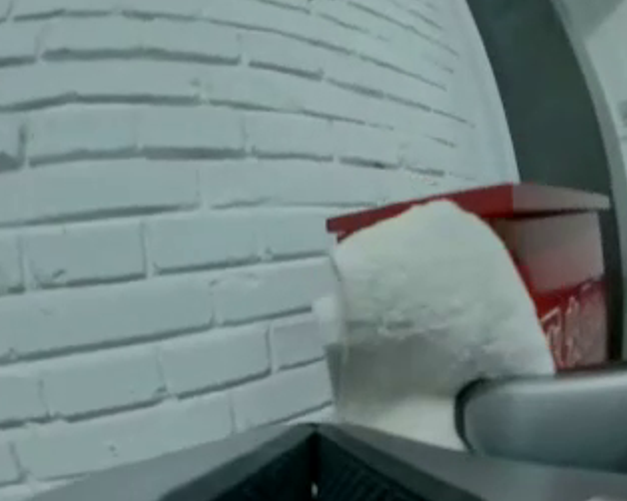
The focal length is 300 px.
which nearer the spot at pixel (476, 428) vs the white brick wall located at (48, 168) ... spot at pixel (476, 428)
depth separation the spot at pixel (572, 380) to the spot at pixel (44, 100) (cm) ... 16.8
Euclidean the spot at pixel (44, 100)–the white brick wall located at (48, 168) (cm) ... 7.8
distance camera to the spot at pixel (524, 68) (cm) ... 55.6
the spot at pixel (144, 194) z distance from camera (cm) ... 28.0
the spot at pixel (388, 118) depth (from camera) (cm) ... 46.4
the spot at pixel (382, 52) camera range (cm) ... 48.1
